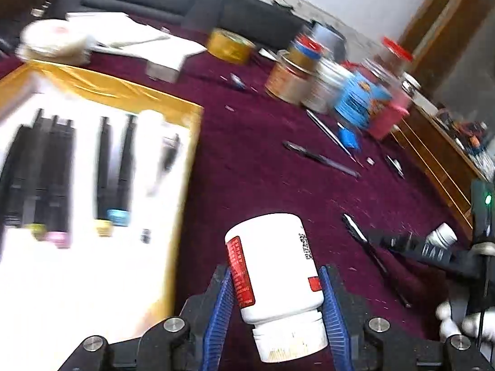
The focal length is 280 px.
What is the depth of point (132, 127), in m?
0.25
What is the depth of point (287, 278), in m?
0.10
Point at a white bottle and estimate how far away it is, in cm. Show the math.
Position in the image: (278, 290)
Edges: (237, 298), (318, 276)
Apparent size = √((318 - 237)² + (298 - 276)²) = 84 px
Real size ≈ 3.3 cm
Depth = focal length · real size / apparent size = 280 · 3.3 / 84 = 11.0 cm
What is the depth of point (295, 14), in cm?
148.9
